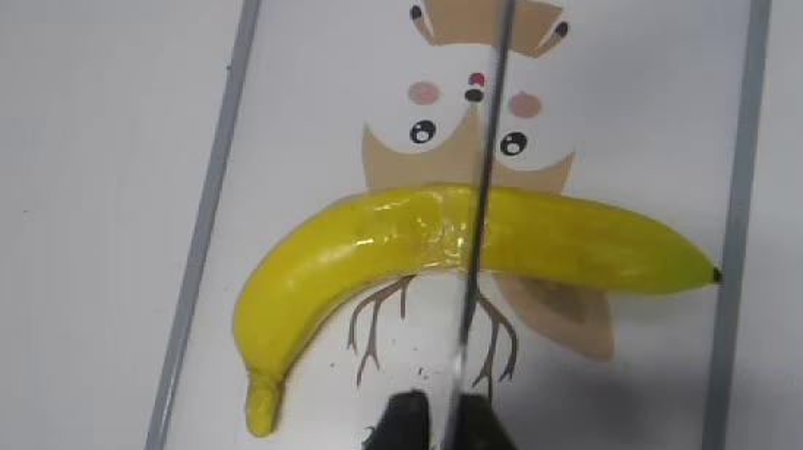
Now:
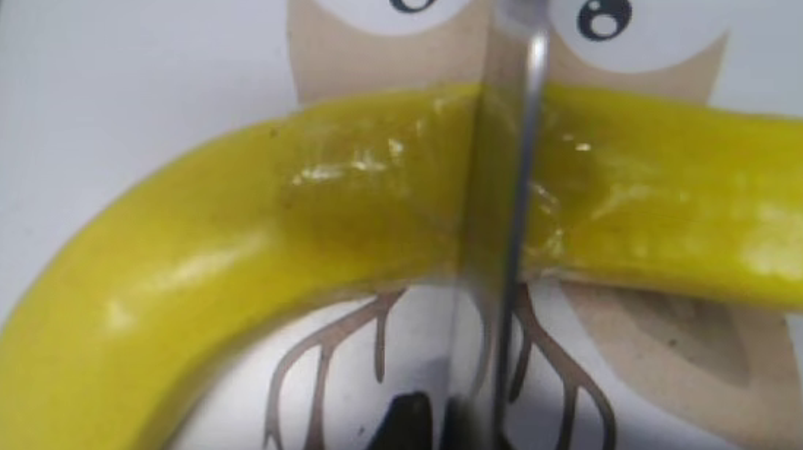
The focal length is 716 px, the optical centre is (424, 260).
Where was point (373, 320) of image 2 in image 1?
[399, 289]
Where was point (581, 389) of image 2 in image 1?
[501, 324]
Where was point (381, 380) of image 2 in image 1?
[403, 318]
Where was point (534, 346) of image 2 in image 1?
[477, 303]
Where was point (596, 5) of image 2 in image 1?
[509, 138]
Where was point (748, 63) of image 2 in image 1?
[585, 166]
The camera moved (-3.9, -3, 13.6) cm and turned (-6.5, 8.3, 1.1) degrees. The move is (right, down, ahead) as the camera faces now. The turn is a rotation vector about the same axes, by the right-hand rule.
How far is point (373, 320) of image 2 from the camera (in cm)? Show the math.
In image 1: (399, 289)
Lens distortion: small
With the camera's turn undone = (399, 289) rotated by (6.5, -8.3, -1.1) degrees = (293, 209)
Parallax in y = 209 - 320 = -111 px
Pixels from centre = 209 - 260 = -51 px
Depth = (focal length * move down - pixels from centre * move ahead) / parallax = (716 * (-3) - (-51) * 13.6) / (-111) = (-2148 - (-693.6)) / (-111) = -1454.4 / (-111) = 13.1 cm
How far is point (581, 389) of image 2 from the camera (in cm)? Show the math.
In image 1: (501, 324)
Lens distortion: small
With the camera's turn undone = (501, 324) rotated by (6.5, -8.3, -1.1) degrees = (397, 242)
Parallax in x = 397 - 581 = -184 px
Pixels from centre = 397 - 424 = -27 px
Depth = (focal length * move right - pixels from centre * move ahead) / parallax = (716 * (-3.9) - (-27) * 13.6) / (-184) = (-2792.4 - (-367.2)) / (-184) = -2425.2 / (-184) = 13.2 cm
